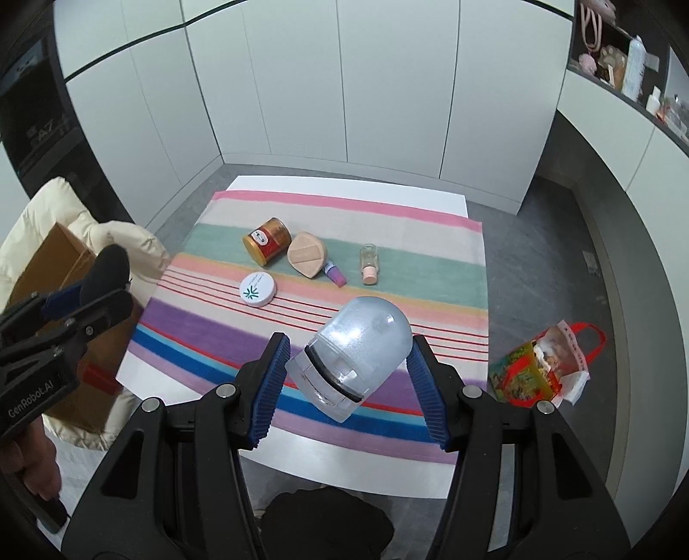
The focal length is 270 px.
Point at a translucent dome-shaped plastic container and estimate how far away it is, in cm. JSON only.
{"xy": [364, 343], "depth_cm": 10.7}
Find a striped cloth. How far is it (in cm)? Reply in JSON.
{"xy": [194, 333], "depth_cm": 35.5}
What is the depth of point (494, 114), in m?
0.806
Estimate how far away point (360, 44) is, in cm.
76.7
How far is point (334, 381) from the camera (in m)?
0.103
